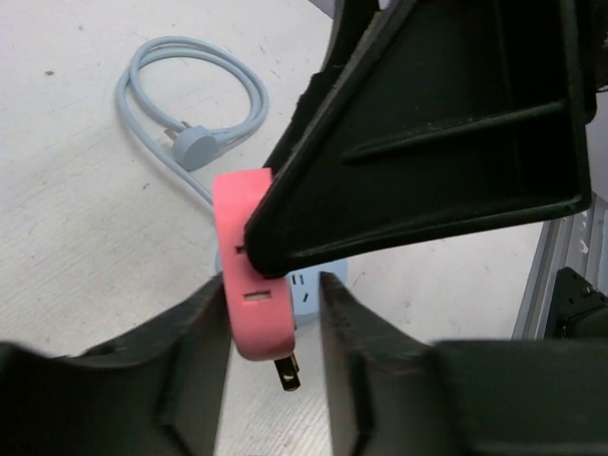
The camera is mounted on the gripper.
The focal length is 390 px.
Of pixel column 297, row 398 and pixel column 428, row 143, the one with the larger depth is pixel column 297, row 398.
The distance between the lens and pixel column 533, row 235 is 49.1 centimeters.
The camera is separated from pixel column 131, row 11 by 42.2 centimeters.
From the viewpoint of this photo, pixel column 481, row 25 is 9.3 centimeters away.
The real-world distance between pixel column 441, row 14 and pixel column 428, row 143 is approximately 2.9 centimeters.
